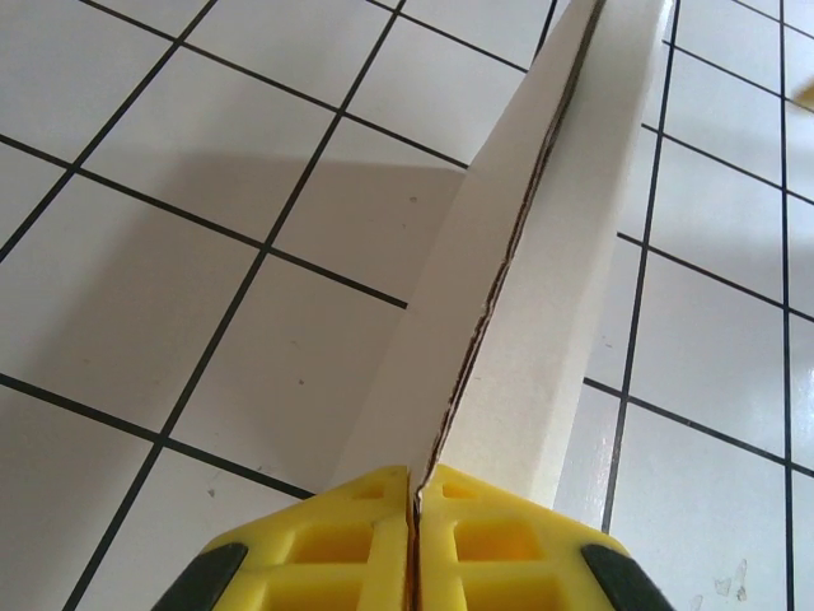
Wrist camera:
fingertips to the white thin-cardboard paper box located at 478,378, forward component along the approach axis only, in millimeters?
Approx. 18 mm

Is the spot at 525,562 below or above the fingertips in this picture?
Below

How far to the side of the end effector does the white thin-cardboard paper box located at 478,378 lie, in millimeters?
Right 14 mm

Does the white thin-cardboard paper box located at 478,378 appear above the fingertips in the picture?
Yes

